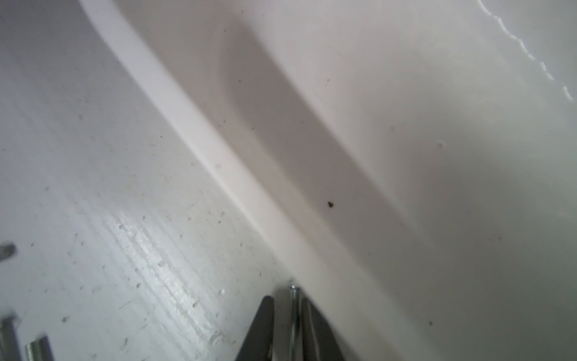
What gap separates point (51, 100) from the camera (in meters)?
0.10

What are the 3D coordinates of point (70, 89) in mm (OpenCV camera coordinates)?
(-104, -40, 103)

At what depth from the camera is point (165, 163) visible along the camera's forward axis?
10.2cm

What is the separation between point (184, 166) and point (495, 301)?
0.16 meters

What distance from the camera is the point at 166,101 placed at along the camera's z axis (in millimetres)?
105

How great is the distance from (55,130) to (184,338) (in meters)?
0.11

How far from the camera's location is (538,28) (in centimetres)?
11.5

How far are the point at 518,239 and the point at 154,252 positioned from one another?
0.17 metres

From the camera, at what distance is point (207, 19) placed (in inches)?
4.35

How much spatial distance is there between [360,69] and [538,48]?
0.312 ft

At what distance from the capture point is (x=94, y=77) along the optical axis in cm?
10.4

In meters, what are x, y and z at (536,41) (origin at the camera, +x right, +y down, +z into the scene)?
(0.130, -0.068, 0.115)

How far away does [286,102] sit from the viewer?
0.351 feet

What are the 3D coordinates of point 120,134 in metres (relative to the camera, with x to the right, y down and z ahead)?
(-0.079, -0.020, 0.102)

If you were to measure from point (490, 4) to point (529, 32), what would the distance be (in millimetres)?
24

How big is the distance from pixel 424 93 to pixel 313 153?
6.4cm

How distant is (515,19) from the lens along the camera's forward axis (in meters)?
0.12

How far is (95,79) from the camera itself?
104 mm
